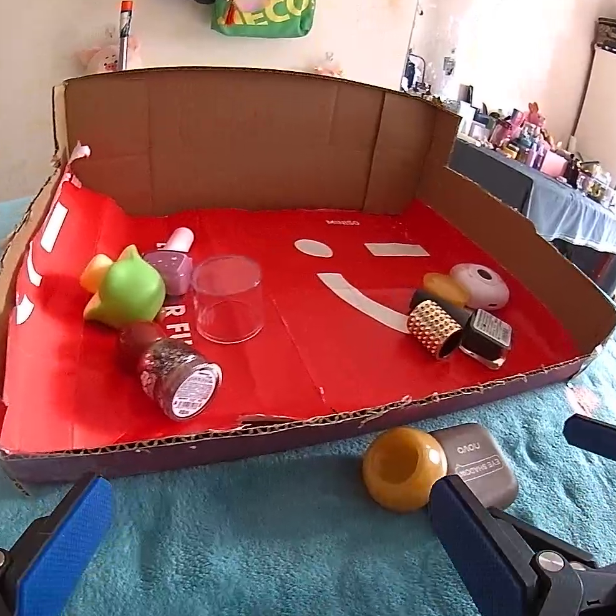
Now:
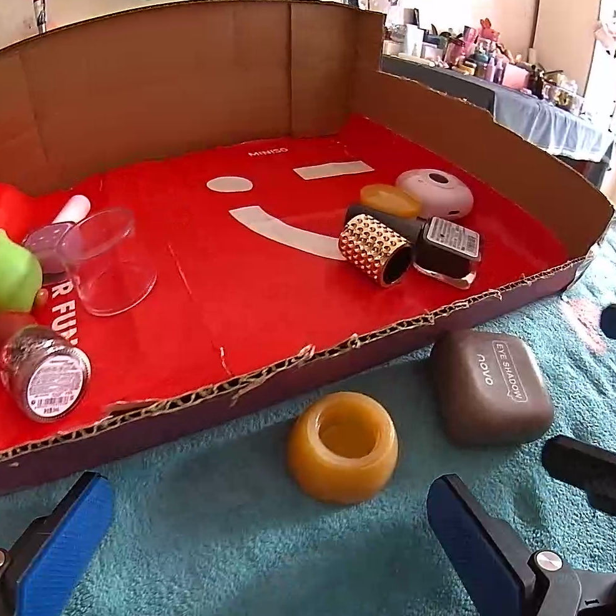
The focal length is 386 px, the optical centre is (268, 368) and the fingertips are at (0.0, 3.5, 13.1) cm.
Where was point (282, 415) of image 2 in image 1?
[363, 444]
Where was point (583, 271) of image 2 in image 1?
[587, 365]
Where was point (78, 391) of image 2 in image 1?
[206, 400]
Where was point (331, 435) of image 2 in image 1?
[399, 461]
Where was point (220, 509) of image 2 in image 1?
[315, 507]
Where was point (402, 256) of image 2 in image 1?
[455, 338]
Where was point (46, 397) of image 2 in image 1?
[185, 400]
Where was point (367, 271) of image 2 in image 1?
[427, 346]
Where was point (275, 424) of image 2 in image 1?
[358, 450]
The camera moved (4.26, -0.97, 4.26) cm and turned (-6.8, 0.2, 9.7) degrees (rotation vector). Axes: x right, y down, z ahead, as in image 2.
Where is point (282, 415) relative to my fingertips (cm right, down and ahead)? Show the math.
Same point in image 1: (363, 444)
Lens distortion: small
Corrected for the turn = (363, 444) rotated by (6.8, -0.2, -9.7) degrees = (368, 381)
Disparity in x = 368 − 282 = 86 px
Pixels from centre = 368 − 268 = 100 px
Depth = (focal length × move right − pixels from centre × move ahead) ÷ disparity = (386 × 4.26 − 100 × 4.26) ÷ 86 = (1644.36 − 426) ÷ 86 = 1218.36 ÷ 86 = 14.2 cm
Right of the camera = (x − centre x) × depth ÷ focal length = (282 − 268) × 14.2 ÷ 386 = 0.5 cm
Down from the camera = (y − centre y) × depth ÷ focal length = (415 − 368) × 14.2 ÷ 386 = 1.7 cm
Offset = (right, down, depth) − fingertips = (0.5, 1.7, 14.2) − (0.0, 3.5, 13.1) = (0.5, -1.8, 1.1) cm
Between the fingers? maybe
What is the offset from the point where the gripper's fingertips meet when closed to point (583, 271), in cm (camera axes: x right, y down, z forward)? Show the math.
Same point in image 1: (587, 365)
Lens distortion: too large to triangulate
Depth ≈ 16.0 cm
Right of the camera ≈ 17.9 cm
Down from the camera ≈ -5.5 cm
Offset = (right, down, depth) − fingertips = (17.9, -5.5, 16.0) − (0.0, 3.5, 13.1) = (17.9, -9.0, 2.9) cm
Between the fingers? no
